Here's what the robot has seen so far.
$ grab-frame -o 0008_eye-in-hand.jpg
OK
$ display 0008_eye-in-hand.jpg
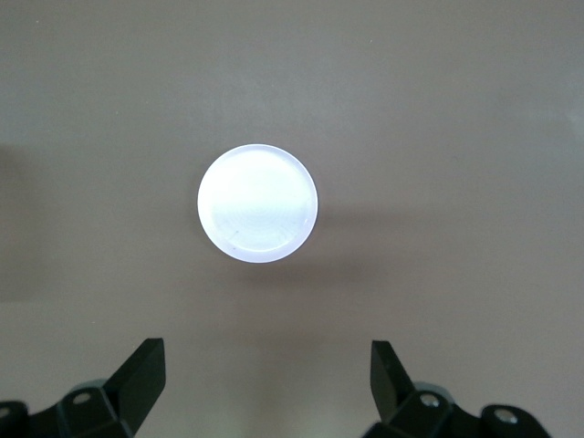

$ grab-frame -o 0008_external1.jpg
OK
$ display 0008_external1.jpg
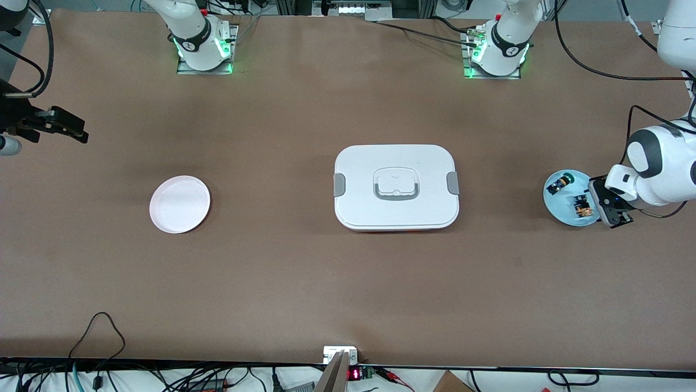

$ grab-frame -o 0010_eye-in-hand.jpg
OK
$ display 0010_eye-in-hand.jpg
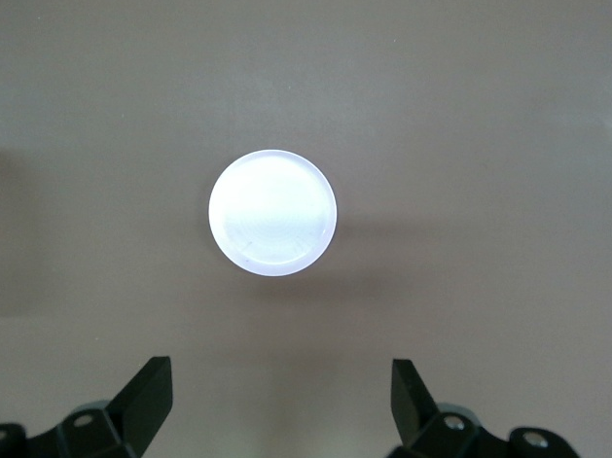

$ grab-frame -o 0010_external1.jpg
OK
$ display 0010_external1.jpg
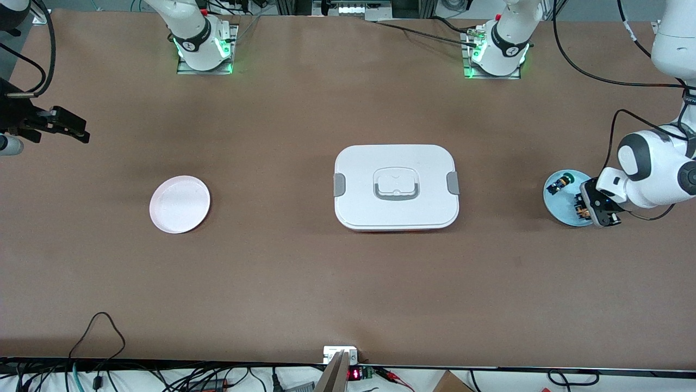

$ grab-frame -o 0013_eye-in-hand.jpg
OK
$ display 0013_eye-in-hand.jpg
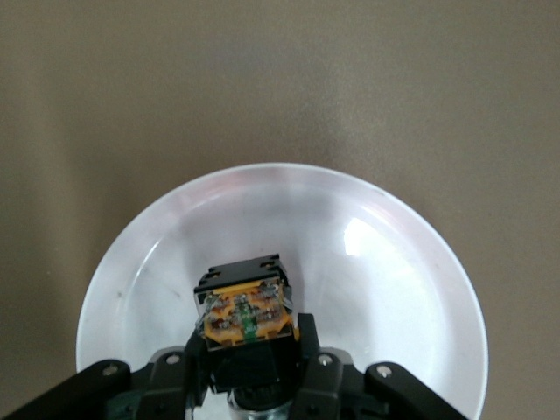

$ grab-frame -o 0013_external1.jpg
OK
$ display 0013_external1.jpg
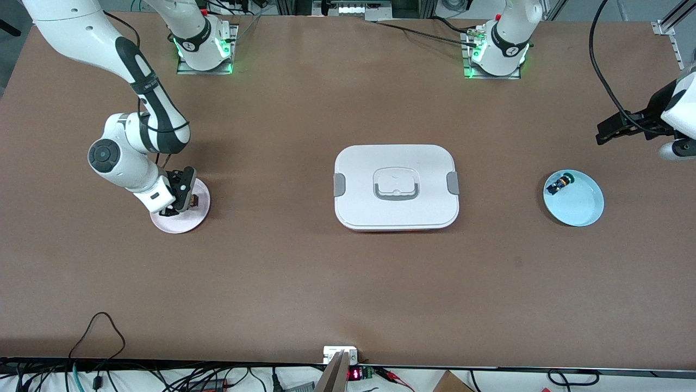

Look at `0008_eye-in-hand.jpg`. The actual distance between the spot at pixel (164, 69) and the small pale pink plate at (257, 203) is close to 24 cm.
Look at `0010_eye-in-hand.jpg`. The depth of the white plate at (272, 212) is 56 cm.
